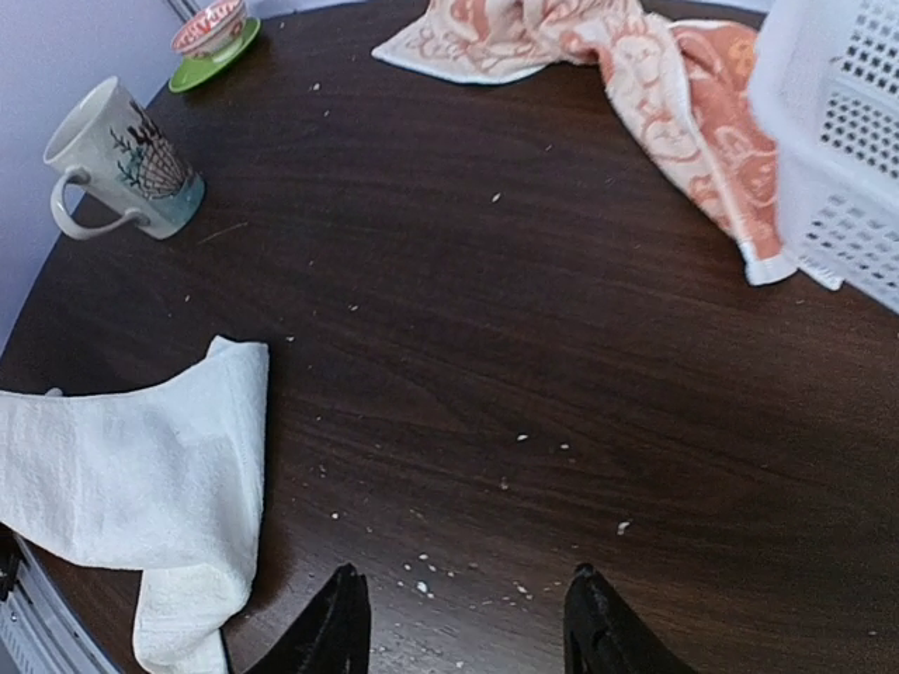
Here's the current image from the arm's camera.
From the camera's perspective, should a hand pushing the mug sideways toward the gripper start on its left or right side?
left
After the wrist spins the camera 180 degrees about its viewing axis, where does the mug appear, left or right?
right
